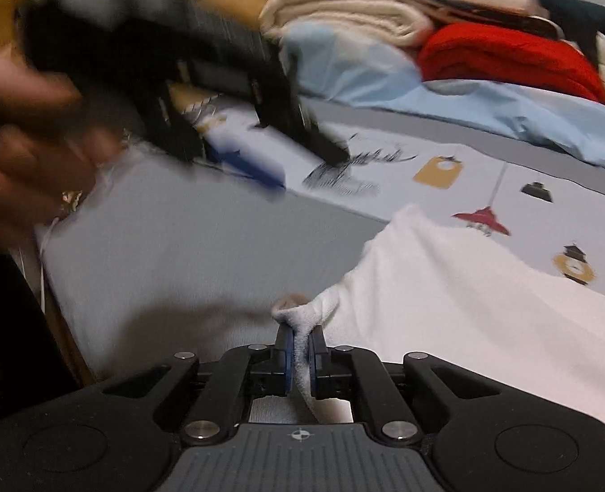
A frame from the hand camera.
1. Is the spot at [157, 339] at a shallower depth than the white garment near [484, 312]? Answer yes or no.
no
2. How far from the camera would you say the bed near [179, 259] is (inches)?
15.2
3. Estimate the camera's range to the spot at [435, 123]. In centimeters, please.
72.3
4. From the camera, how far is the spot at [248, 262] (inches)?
14.5
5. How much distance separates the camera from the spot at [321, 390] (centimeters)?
9.1
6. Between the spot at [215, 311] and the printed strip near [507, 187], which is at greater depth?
printed strip near [507, 187]
